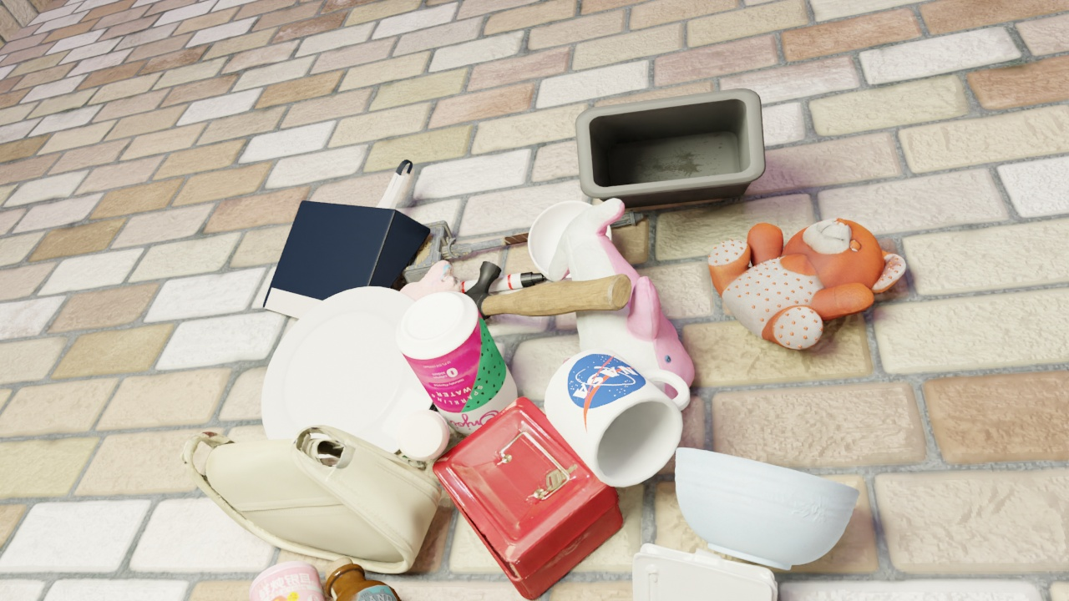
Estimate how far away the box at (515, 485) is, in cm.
73.6
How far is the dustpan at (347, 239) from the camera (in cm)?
109.1
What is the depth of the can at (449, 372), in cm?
81.2
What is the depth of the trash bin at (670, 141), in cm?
90.0
